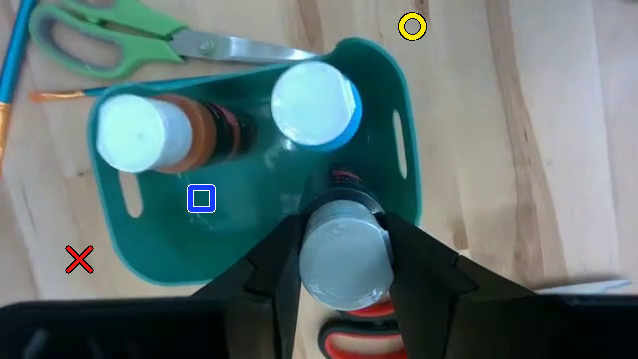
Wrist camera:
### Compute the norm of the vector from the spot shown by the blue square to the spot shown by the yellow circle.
171 millimetres

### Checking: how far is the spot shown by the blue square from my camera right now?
215 millimetres

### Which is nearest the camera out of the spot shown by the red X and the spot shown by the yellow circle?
the spot shown by the yellow circle

